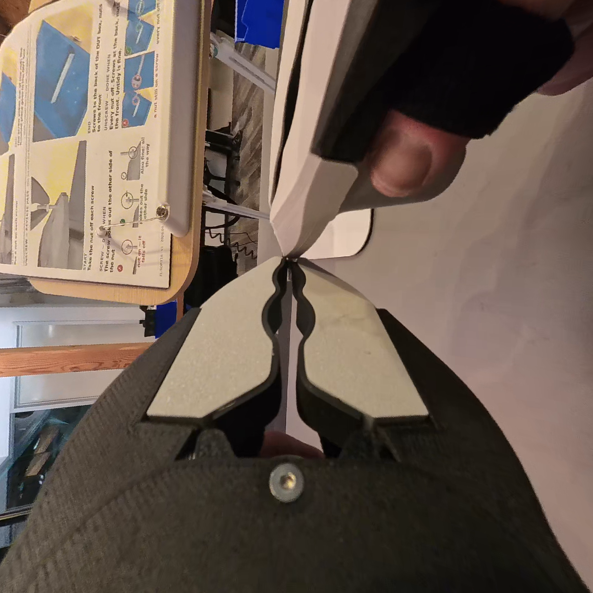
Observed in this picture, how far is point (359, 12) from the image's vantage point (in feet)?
0.165

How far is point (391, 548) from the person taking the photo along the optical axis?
44mm

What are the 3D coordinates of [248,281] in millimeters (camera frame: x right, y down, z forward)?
(-18, -6, 107)

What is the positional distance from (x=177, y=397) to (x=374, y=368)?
0.049 metres

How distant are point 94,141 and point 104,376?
4.064 metres

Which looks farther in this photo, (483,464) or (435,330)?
(435,330)

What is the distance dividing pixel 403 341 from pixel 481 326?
122 millimetres

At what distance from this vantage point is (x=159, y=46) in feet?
0.760

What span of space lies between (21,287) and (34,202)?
4094 mm

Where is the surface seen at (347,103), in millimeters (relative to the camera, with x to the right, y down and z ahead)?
(11, -42, 60)

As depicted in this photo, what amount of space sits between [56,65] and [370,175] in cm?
38.3

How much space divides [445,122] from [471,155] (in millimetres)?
146

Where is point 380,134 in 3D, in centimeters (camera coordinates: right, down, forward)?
(2.2, -4.3, 7.4)

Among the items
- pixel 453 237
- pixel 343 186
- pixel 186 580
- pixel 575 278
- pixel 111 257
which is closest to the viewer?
pixel 186 580

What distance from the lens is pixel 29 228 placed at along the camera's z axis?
0.300 metres

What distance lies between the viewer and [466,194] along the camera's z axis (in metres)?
0.183

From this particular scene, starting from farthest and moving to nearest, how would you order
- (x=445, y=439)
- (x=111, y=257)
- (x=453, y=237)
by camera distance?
(x=111, y=257) > (x=453, y=237) > (x=445, y=439)

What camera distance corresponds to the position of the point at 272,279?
108 mm

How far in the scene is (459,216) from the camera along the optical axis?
0.187 metres

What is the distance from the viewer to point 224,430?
0.222 ft

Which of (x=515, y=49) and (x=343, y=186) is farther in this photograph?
(x=343, y=186)

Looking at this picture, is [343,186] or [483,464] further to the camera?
[343,186]

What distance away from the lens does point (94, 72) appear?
0.257 meters
